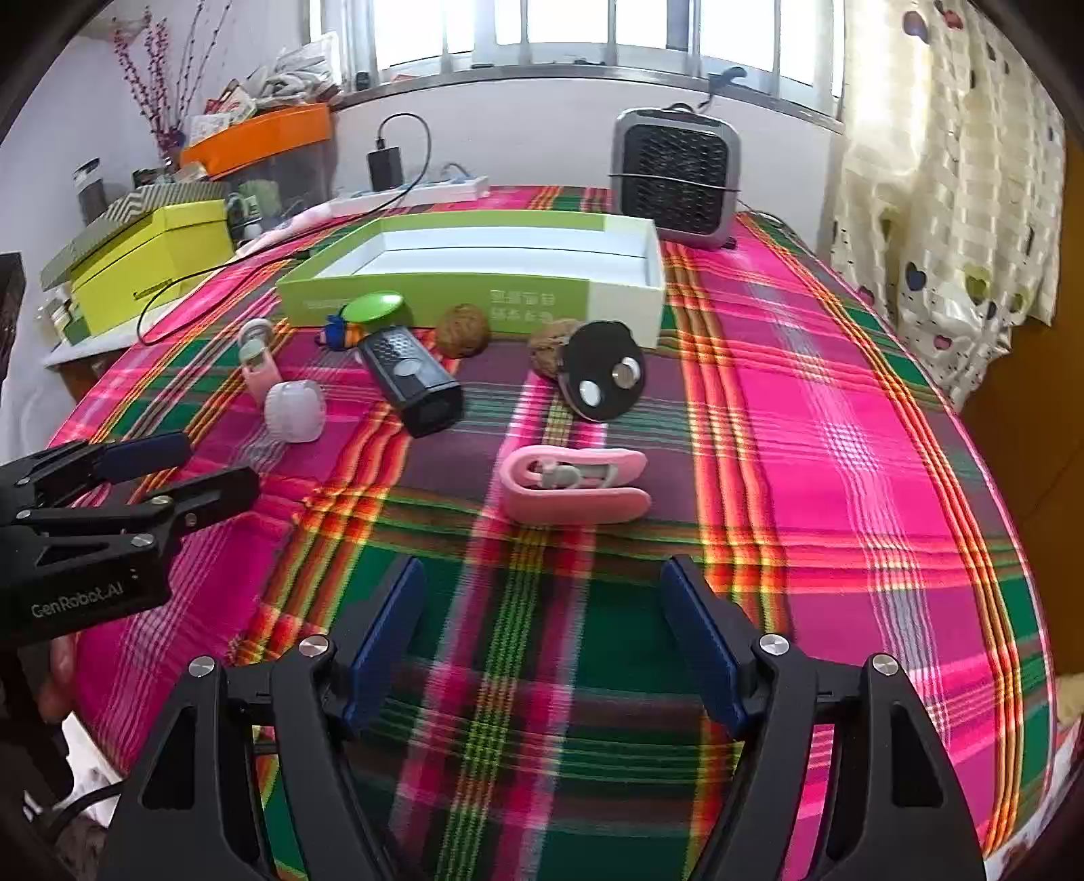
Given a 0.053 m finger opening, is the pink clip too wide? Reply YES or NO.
NO.

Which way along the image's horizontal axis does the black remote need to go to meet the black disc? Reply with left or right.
Right.

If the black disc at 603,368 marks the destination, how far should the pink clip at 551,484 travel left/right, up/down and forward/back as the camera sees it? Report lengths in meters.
Right: 0.023 m, up: 0.045 m and forward: 0.035 m.

